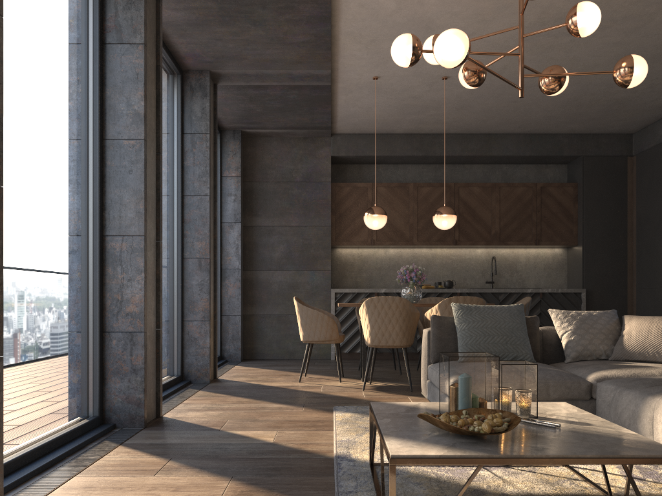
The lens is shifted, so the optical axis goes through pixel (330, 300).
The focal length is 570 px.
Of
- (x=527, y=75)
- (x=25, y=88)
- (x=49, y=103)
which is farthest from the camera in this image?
(x=527, y=75)

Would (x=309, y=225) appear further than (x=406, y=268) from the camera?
Yes

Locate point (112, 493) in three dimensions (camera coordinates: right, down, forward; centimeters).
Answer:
(-90, 80, 236)

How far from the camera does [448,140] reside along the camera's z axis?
771cm

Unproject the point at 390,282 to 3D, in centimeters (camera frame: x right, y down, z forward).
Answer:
(86, -26, 820)

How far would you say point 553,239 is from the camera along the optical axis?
786cm

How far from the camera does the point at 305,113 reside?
22.1 ft

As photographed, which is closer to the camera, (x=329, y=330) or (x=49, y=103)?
(x=49, y=103)

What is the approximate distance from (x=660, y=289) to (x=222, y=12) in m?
5.96

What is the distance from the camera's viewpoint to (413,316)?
5024 millimetres

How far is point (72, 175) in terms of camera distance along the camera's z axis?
127 inches

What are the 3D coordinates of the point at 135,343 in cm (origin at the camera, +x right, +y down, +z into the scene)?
(-122, 27, 356)

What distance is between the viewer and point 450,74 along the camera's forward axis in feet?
18.7

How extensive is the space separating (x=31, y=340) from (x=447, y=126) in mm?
6024

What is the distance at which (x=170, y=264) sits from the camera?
5.19 m

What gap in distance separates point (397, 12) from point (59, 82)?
2.66 metres

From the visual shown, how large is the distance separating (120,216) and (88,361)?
0.91m

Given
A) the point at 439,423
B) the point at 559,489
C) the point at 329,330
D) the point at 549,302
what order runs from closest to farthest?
1. the point at 439,423
2. the point at 559,489
3. the point at 329,330
4. the point at 549,302

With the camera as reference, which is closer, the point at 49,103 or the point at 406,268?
the point at 49,103

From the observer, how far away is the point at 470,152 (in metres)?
7.71

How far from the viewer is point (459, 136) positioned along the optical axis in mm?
7713

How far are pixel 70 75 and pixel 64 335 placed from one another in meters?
1.46

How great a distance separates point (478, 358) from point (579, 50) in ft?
13.7
